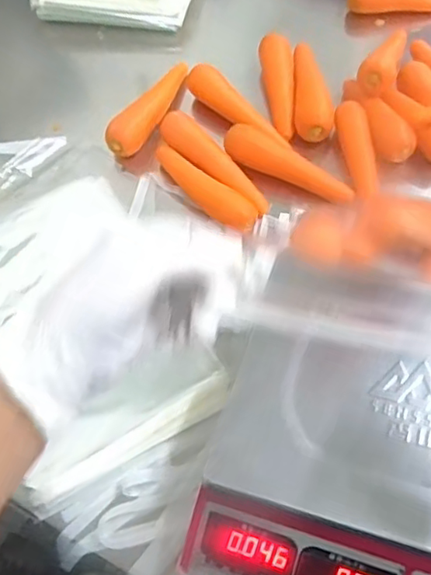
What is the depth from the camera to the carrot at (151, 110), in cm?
75.2
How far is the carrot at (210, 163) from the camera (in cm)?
69.2
